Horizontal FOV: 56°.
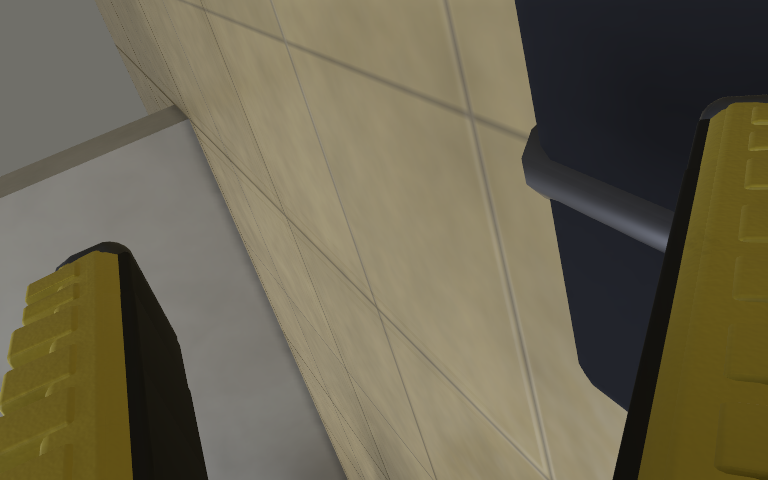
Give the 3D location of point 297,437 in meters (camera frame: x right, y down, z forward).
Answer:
(-0.401, 0.916, 3.320)

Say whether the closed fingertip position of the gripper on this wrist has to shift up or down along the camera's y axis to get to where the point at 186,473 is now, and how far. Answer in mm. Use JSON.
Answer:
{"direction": "down", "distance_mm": 34}

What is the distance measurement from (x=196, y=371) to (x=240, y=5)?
6.814ft

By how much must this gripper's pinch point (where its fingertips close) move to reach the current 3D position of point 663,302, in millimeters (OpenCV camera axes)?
(28, 8, -54)

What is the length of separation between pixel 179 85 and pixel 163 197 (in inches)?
18.07

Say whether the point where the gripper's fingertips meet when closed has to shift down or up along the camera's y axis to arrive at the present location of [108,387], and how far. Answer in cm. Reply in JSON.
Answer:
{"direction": "down", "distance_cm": 2.1}

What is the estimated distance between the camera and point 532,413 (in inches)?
32.85

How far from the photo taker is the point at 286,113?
123.4 centimetres

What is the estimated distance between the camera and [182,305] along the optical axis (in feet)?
9.252

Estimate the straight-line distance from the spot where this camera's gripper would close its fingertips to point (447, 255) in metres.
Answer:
0.710

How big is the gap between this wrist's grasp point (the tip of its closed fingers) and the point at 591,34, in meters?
0.099

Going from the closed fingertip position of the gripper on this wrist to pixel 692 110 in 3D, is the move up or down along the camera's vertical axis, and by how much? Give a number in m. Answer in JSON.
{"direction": "up", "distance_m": 0.032}

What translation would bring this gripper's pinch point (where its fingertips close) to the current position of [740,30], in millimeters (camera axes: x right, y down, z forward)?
(73, -46, 17)

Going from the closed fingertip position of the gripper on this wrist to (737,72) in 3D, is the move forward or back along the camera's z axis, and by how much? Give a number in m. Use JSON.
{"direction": "forward", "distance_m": 0.023}

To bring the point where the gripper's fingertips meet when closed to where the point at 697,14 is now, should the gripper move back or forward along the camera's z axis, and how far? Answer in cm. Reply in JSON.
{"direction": "forward", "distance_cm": 2.5}

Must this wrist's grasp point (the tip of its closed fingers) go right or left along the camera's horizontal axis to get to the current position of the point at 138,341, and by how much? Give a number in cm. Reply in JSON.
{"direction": "left", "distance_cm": 4.3}

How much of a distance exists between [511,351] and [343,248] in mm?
567

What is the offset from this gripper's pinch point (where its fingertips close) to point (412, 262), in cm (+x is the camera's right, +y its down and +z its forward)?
(3.4, 3.1, 84.1)

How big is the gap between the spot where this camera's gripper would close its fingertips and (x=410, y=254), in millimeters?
833

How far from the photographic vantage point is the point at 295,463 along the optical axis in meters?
3.371
